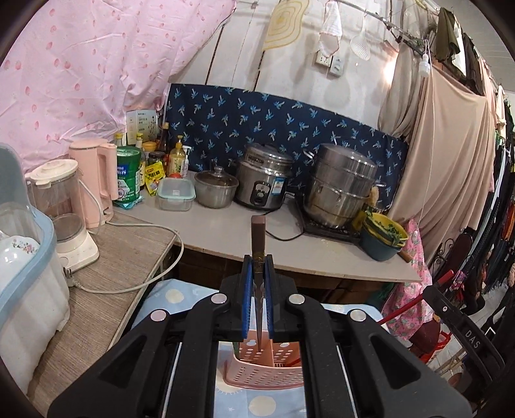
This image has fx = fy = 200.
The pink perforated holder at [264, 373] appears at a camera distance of 21.9 cm.
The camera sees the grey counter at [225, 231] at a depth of 66.8 cm.
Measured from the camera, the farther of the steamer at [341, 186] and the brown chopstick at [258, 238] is the steamer.
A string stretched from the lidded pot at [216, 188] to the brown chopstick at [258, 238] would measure 67.4 cm.
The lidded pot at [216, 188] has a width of 17.2 cm.
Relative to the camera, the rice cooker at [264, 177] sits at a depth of 79.1 cm.
